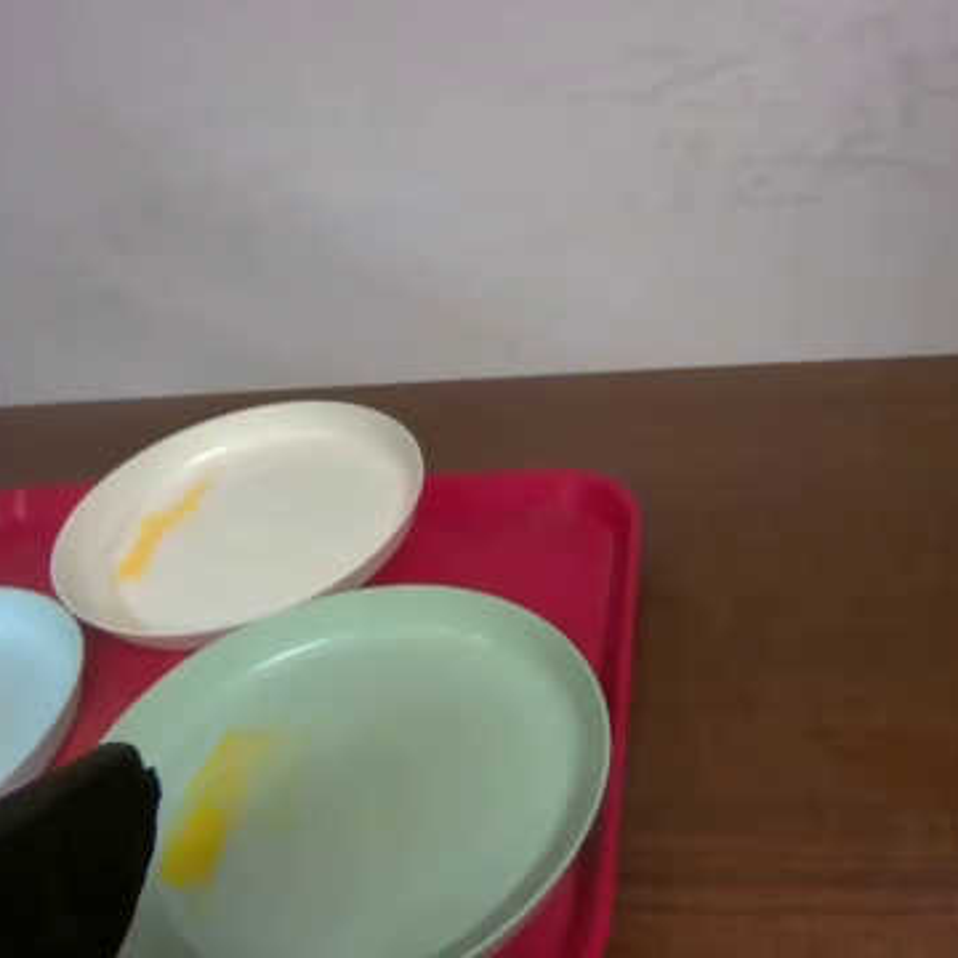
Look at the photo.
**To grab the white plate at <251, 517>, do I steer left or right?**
left

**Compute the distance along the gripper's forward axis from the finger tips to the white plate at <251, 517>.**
about 342 millimeters

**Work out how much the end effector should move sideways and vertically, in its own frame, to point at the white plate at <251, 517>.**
left 169 millimeters / down 143 millimeters

